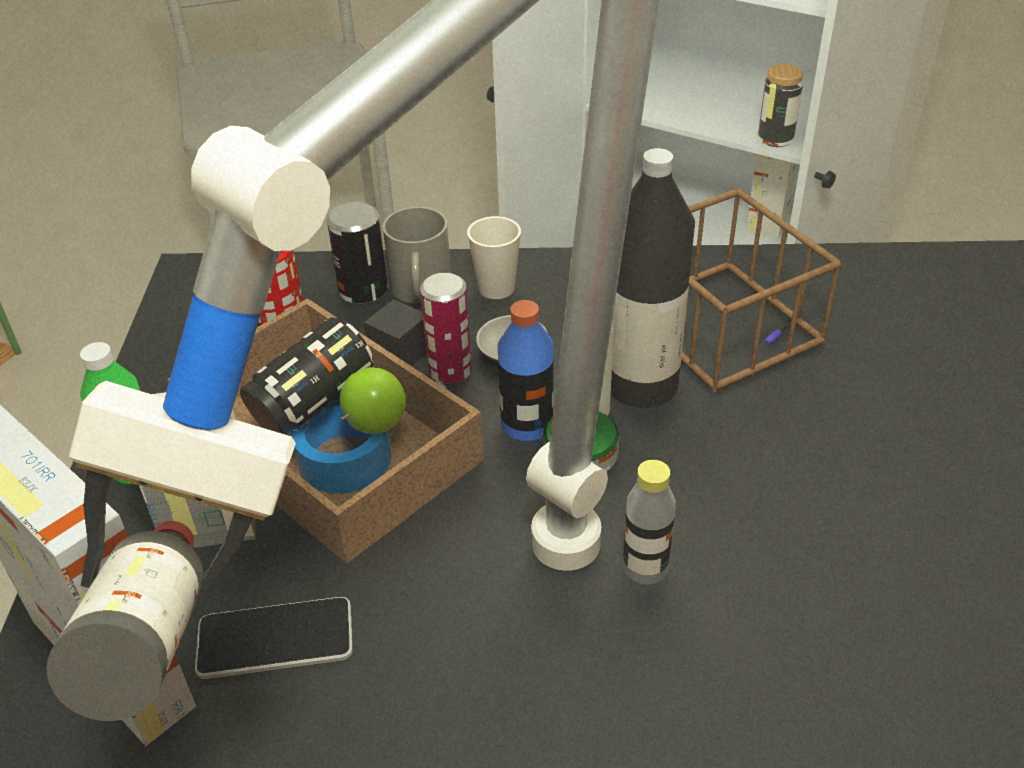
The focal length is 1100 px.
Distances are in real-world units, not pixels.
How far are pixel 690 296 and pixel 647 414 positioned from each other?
236mm

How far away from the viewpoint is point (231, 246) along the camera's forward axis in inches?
24.37

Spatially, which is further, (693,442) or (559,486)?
(693,442)

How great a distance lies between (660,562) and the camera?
1.080 m

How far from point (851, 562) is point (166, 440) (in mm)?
733

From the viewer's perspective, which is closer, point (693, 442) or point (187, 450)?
point (187, 450)

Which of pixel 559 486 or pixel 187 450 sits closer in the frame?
pixel 187 450

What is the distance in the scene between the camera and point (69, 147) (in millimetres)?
3207

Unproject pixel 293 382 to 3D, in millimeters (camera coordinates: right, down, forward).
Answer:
(-231, -2, 1158)

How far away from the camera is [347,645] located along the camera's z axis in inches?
41.13

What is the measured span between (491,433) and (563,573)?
0.218m

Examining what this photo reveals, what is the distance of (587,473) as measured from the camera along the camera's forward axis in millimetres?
1039

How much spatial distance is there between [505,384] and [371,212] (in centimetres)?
33.3

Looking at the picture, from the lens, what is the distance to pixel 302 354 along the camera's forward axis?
1.174m

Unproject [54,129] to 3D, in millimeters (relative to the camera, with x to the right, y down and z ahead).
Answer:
(-1375, -765, 3290)

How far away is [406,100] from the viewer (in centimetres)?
65.3

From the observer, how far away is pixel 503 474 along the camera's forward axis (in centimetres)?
121.6

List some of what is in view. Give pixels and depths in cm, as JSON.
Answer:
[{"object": "bottle", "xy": [649, 524], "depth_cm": 103.8}, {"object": "can", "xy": [446, 327], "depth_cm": 126.5}]
